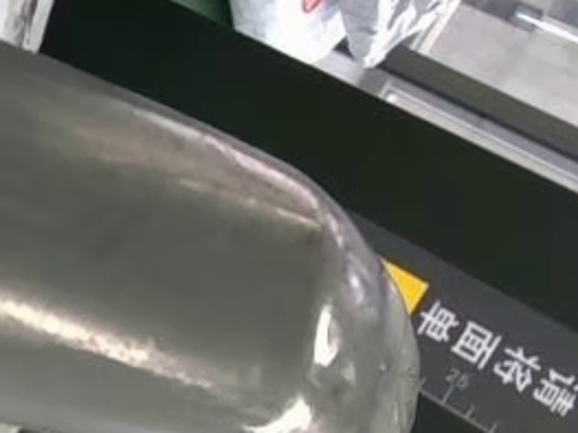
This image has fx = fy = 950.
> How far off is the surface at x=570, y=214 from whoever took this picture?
15.1 in
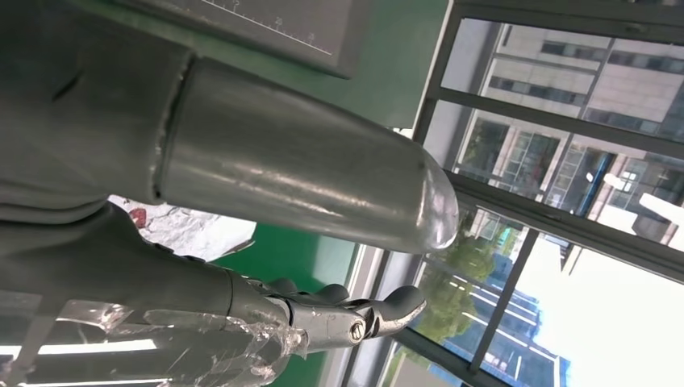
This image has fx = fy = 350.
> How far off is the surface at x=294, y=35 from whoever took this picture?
13.3 in
